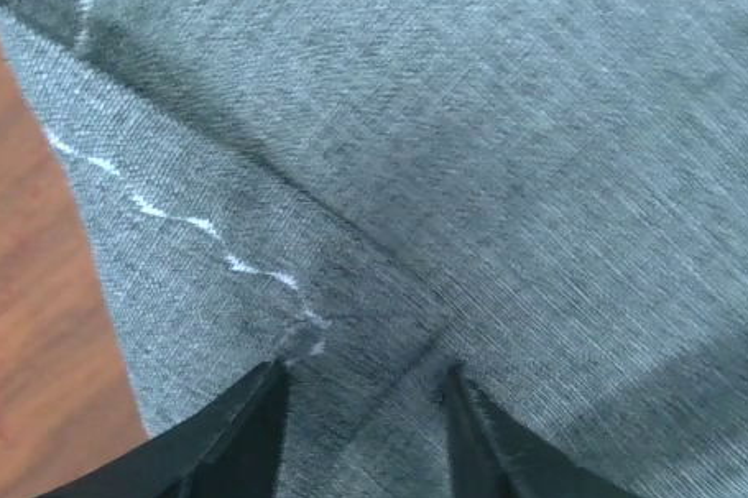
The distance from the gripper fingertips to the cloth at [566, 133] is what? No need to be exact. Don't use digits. seven centimetres
